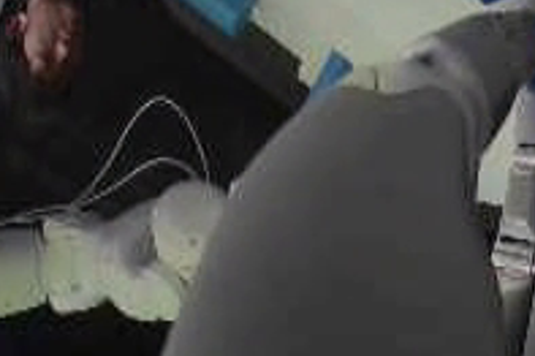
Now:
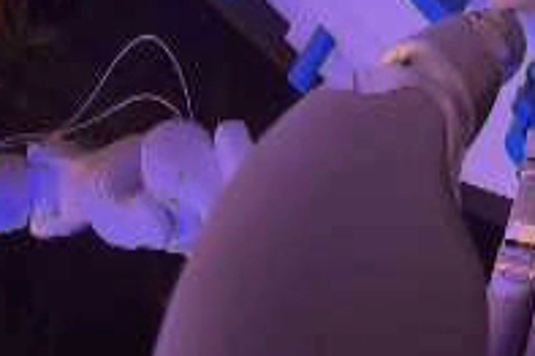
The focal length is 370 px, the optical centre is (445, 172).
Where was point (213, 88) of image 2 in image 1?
[229, 144]
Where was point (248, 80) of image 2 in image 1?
[266, 132]
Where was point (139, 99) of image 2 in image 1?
[154, 163]
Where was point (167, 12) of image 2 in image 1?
[178, 72]
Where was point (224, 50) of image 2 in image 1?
[239, 104]
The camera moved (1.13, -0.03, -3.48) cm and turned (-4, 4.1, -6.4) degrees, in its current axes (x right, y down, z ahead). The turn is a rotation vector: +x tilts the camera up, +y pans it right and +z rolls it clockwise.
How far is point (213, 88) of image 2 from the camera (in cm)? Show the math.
In image 1: (229, 144)
Lens distortion: too large to triangulate
Estimated depth ~ 63.0 cm
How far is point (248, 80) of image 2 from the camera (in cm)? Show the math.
In image 1: (266, 132)
Lens distortion: too large to triangulate
Estimated depth ~ 66.8 cm
